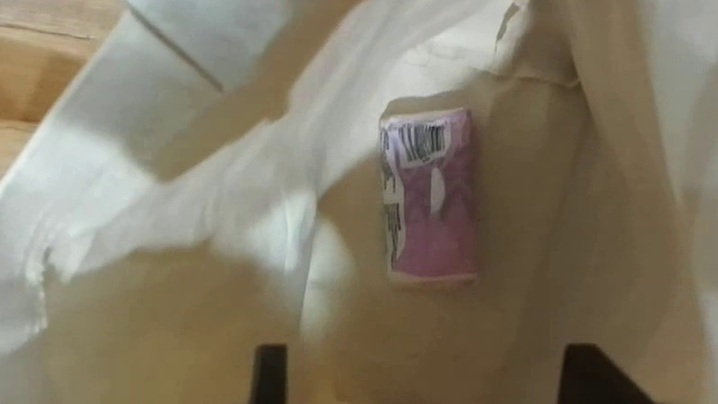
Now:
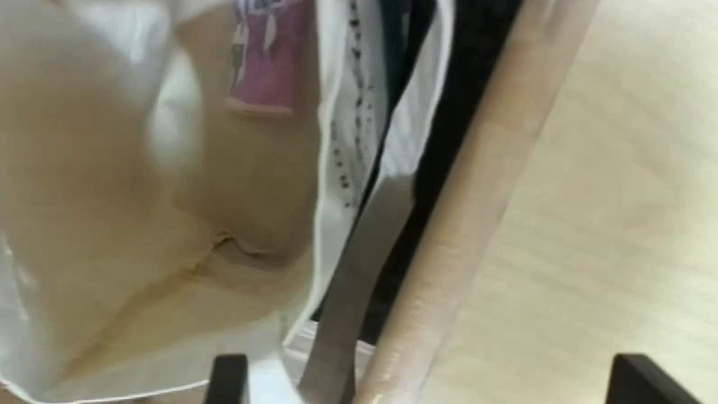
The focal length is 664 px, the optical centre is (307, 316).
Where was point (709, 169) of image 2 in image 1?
out of view
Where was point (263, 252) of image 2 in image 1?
out of view
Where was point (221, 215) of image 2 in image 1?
[394, 401]
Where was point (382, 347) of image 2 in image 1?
out of view
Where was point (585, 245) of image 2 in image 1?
out of view
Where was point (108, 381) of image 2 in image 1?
out of view
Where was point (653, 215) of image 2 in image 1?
out of view
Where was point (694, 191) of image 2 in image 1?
out of view
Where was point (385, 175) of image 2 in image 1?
out of view
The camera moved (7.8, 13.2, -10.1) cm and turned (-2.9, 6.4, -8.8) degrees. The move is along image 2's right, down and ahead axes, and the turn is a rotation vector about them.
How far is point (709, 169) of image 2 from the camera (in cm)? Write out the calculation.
Same point in image 1: out of view, so can't triangulate
Estimated depth ~ 28.9 cm
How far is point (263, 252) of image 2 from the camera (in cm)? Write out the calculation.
Same point in image 1: out of view, so can't triangulate
Estimated depth ~ 59.6 cm
